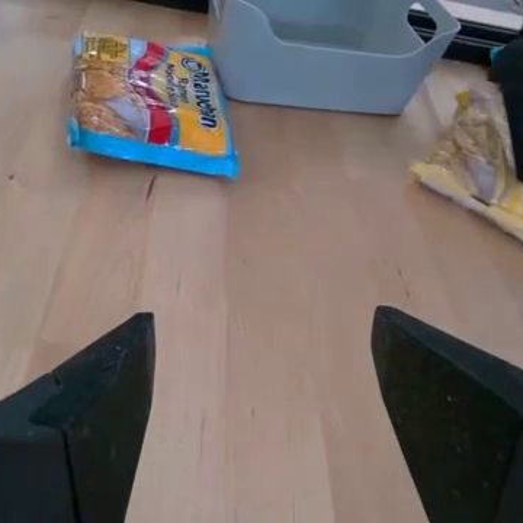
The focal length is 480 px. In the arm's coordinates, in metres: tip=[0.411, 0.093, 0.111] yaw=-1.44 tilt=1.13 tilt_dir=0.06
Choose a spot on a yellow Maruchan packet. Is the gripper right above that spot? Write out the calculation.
Yellow Maruchan packet: pixel (467, 172)
Going straight down, the gripper lands at: (197, 503)
Gap right in the picture ~ 0.196 m
Gap up in the picture ~ 0.233 m
Picture right, in the arm's axes = (cos(yaw), sin(yaw)) = (cos(-1.44), sin(-1.44)) = (0.130, -0.991)
Picture up, in the arm's axes = (-sin(yaw), cos(yaw)) = (0.991, 0.130)
Move = gap right * picture right + gap up * picture up = 0.196 * (0.130, -0.991) + 0.233 * (0.991, 0.130) = (0.256, -0.164) m
Goal = tip + move = (0.411, 0.093) + (0.256, -0.164) = (0.667, -0.071) m
Distance to move = sqrt(0.256**2 + (-0.164)**2) = 0.304 m
Lined up (within 0.02 m)? 0.304 >= 0.02, so no
